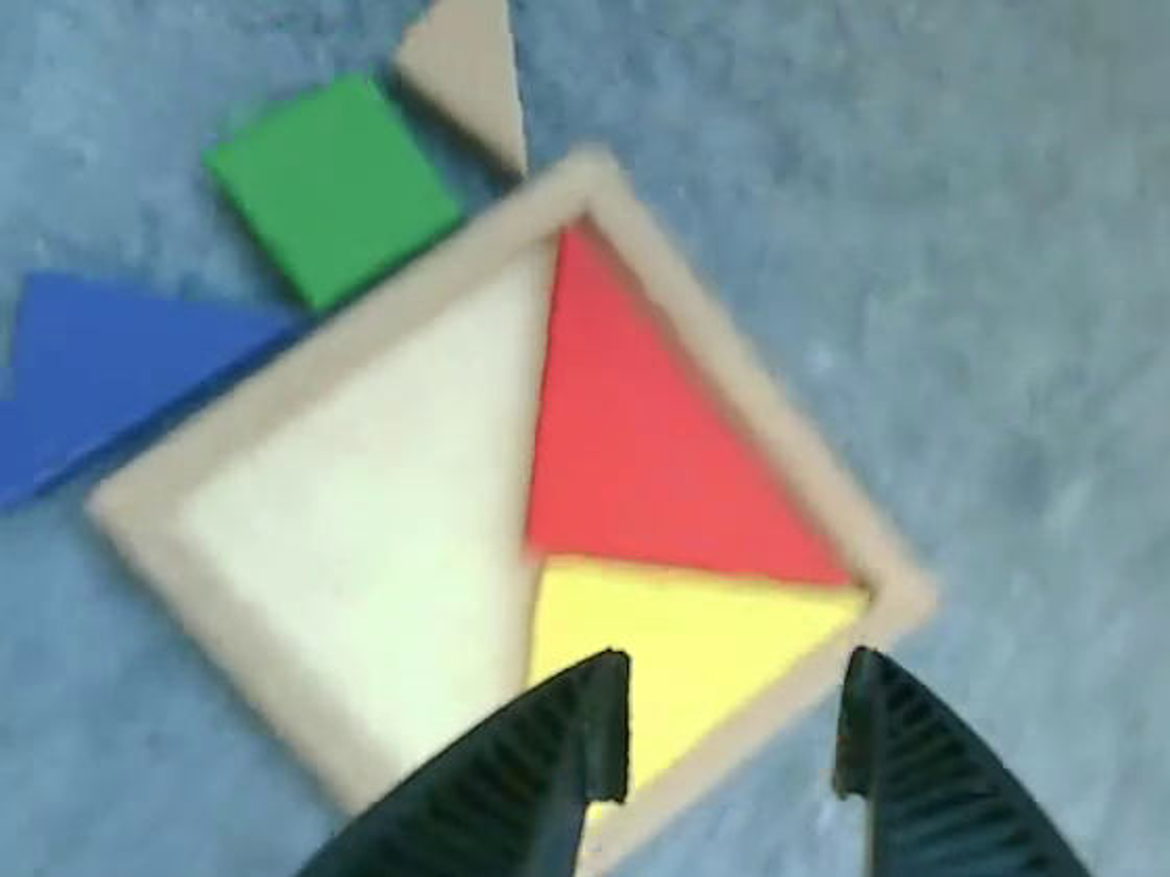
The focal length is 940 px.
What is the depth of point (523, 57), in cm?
19.4
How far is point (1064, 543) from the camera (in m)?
0.214
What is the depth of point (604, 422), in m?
0.187
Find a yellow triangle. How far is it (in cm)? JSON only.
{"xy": [707, 637], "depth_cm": 19.2}
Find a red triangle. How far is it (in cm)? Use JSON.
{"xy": [648, 479], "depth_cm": 18.9}
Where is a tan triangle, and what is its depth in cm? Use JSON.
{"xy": [456, 57], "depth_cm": 18.2}
